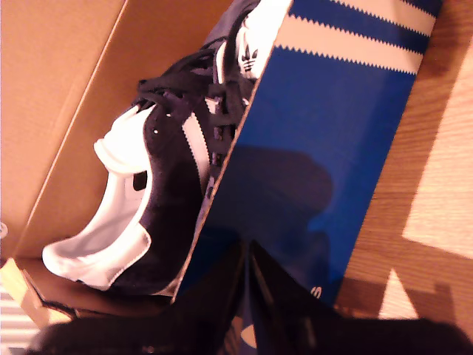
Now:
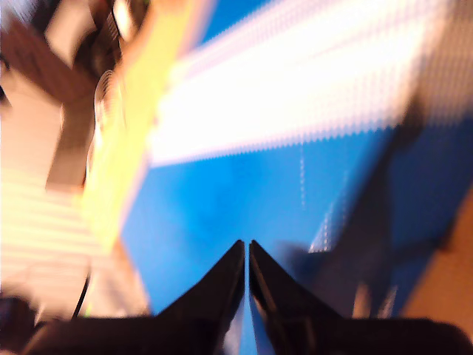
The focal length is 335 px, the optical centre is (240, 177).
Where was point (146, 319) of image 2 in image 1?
on the gripper
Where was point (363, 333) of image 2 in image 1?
on the gripper
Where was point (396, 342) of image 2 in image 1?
on the gripper
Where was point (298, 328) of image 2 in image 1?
on the gripper
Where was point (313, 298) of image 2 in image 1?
on the gripper
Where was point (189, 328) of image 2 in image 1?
on the gripper
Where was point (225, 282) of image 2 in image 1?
on the gripper
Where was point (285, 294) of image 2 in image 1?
on the gripper
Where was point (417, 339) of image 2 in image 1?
on the gripper
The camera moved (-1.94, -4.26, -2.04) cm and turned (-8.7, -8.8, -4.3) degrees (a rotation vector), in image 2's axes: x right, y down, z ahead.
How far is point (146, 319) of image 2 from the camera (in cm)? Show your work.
Match in image 1: it moves with the camera, so can't triangulate
Depth by eye ~ 5.8 cm
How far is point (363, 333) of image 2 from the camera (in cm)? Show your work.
Match in image 1: it moves with the camera, so can't triangulate
Depth by eye ~ 5.4 cm
